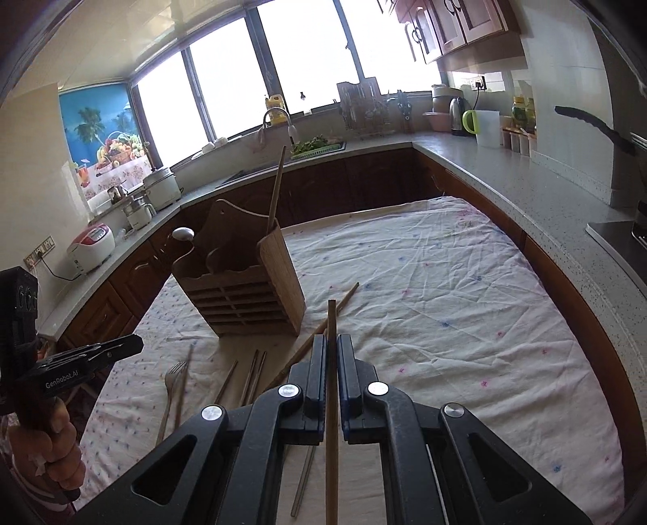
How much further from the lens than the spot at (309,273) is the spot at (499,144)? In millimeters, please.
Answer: Depth difference is 296 mm.
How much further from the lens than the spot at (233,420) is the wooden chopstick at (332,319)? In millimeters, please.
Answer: Depth difference is 74 mm.
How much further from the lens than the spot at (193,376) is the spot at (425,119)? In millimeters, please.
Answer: Depth difference is 992 mm.
